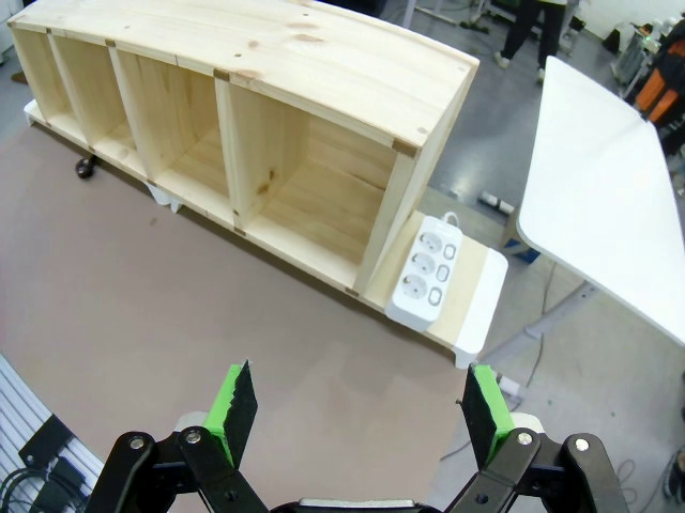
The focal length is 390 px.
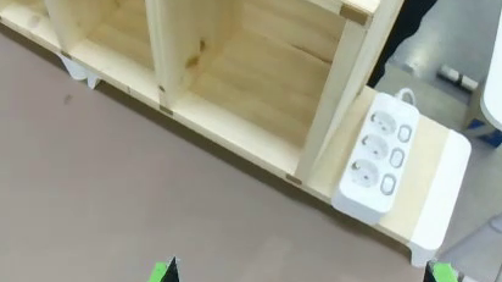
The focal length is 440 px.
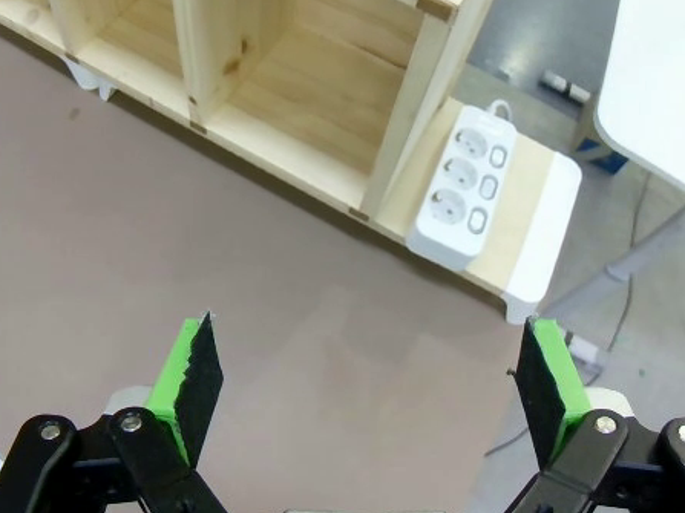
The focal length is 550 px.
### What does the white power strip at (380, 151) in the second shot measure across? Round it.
Somewhere near 7cm.

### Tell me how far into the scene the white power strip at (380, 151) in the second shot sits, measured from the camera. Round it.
Close to 55cm.

